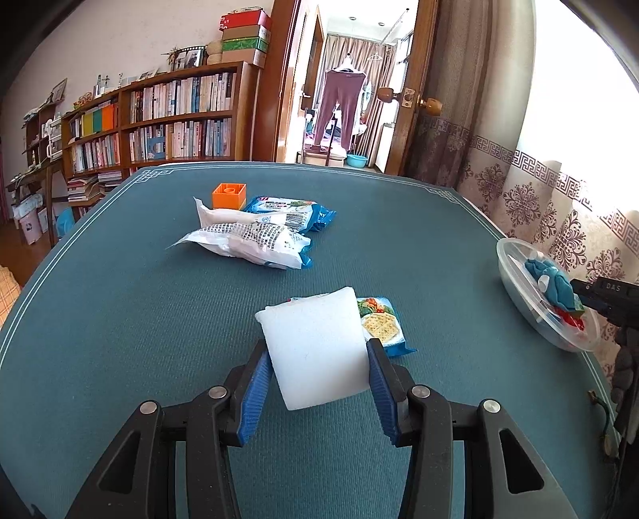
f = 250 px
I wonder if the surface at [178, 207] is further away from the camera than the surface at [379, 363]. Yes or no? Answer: Yes
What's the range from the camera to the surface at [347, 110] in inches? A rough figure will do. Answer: ~82 inches
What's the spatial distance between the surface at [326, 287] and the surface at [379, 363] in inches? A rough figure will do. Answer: ~5 inches
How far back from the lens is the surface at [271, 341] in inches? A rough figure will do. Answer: ~4 inches
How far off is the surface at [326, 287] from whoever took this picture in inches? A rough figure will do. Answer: ~8 inches
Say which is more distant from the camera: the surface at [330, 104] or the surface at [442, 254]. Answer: The surface at [330, 104]
